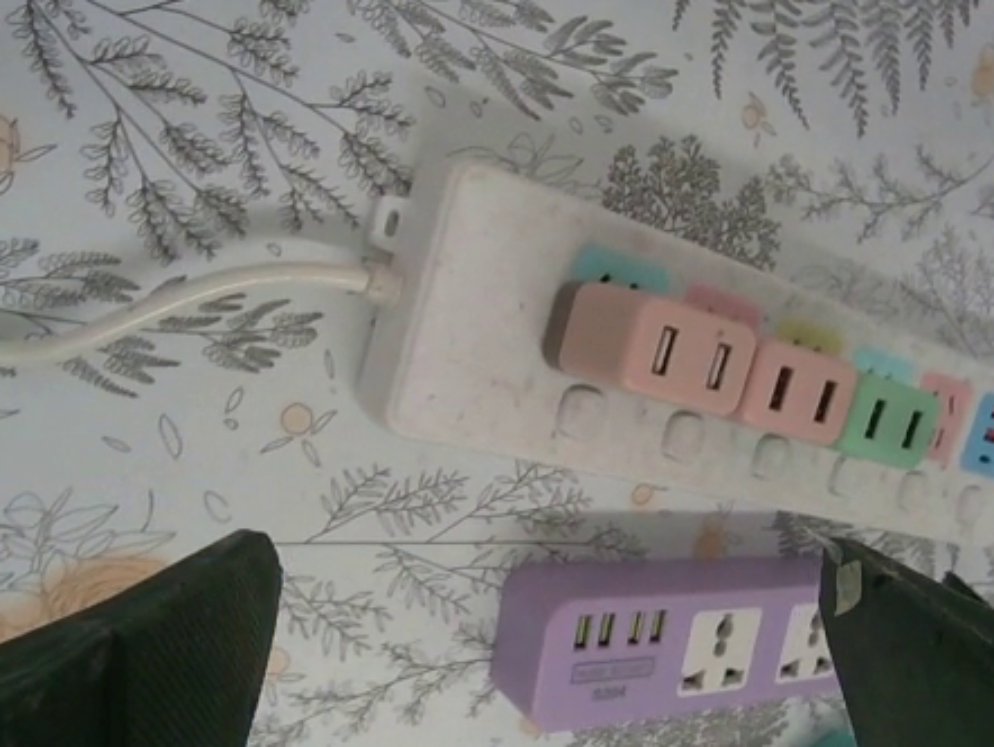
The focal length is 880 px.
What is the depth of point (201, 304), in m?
0.237
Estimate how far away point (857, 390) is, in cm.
26.2
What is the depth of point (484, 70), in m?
0.259
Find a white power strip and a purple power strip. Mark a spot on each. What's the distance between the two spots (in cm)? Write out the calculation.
White power strip: pixel (484, 241), depth: about 24.0 cm
Purple power strip: pixel (603, 642), depth: about 29.8 cm
Difference in the image plane: about 12.8 cm
Depth difference = 29.8 - 24.0 = 5.8 cm
Straight-line distance = sqrt(difference in the image plane^2 + depth difference^2) = sqrt(12.8^2 + 5.8^2) = 14.1 cm
